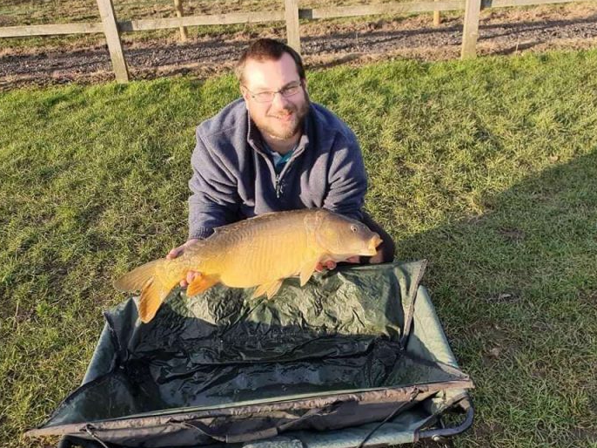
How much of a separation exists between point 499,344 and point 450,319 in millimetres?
227

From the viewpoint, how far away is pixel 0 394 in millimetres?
2107

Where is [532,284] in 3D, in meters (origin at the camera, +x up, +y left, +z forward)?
(-0.28, -1.10, 2.39)

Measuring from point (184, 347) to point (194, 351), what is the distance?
0.04 metres

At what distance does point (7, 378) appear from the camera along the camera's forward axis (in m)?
2.17

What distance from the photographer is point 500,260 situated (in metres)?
2.55

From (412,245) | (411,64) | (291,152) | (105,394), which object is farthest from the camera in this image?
(411,64)

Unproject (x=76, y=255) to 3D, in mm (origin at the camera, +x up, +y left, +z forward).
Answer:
(-175, 1225, 2863)

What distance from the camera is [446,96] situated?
4.24m

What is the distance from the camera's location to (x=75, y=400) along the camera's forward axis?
5.21 ft

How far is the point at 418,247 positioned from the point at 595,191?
1.18 meters

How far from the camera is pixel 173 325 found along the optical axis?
208cm

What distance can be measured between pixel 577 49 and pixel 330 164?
4.06 metres

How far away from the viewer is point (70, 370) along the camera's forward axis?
2.18 metres

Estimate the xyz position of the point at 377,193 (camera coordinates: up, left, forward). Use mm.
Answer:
(190, -485, 3153)

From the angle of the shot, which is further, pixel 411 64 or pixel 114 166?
pixel 411 64

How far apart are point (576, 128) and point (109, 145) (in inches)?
135

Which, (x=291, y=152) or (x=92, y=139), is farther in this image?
(x=92, y=139)

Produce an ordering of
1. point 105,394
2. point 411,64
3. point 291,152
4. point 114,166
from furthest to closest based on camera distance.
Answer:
point 411,64
point 114,166
point 291,152
point 105,394

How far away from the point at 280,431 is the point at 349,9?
4.20 meters

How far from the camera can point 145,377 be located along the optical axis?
200cm

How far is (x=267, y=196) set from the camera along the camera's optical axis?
217 centimetres

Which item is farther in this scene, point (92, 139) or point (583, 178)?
point (92, 139)
